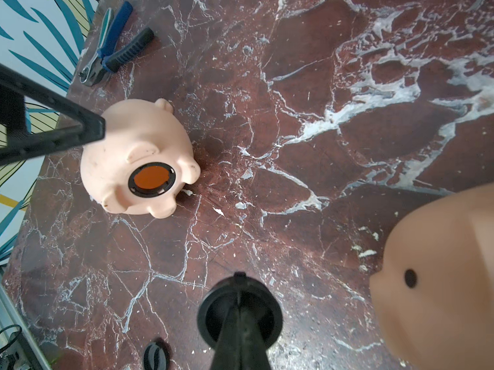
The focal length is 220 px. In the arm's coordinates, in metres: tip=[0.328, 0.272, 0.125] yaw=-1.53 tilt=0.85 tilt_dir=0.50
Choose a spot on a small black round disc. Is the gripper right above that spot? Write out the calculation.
Small black round disc: pixel (156, 361)
Spot straight below the gripper: (298, 288)
Offset right in the image ≈ -0.159 m
Offset up in the image ≈ -0.080 m
Image right, in the arm's axes = (cos(yaw), sin(yaw)) = (cos(-1.53), sin(-1.53)) = (0.041, -0.999)
Image up, in the arm's axes = (-sin(yaw), cos(yaw)) = (0.999, 0.041)
Move = offset right × image right + offset up × image up = -0.159 × (0.041, -0.999) + (-0.080) × (0.999, 0.041) = (-0.086, 0.156) m
New position = tip + move = (0.328, 0.272) + (-0.086, 0.156) = (0.242, 0.428) m
Length of the move = √((-0.086)² + 0.156²) = 0.178 m
Lined up (within 0.02 m)? 0.178 ≥ 0.02, so no
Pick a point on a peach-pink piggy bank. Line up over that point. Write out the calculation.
Peach-pink piggy bank: pixel (474, 287)
Spot straight below the gripper: (298, 288)
Offset right in the image ≈ 0.082 m
Offset up in the image ≈ 0.015 m
Image right, in the arm's axes = (cos(yaw), sin(yaw)) = (cos(-1.53), sin(-1.53)) = (0.041, -0.999)
Image up, in the arm's axes = (-sin(yaw), cos(yaw)) = (0.999, 0.041)
Move = offset right × image right + offset up × image up = 0.082 × (0.041, -0.999) + 0.015 × (0.999, 0.041) = (0.018, -0.081) m
New position = tip + move = (0.328, 0.272) + (0.018, -0.081) = (0.346, 0.191) m
Length of the move = √(0.018² + (-0.081)²) = 0.083 m
Lined up already (within 0.02 m)? 0.083 ≥ 0.02, so no
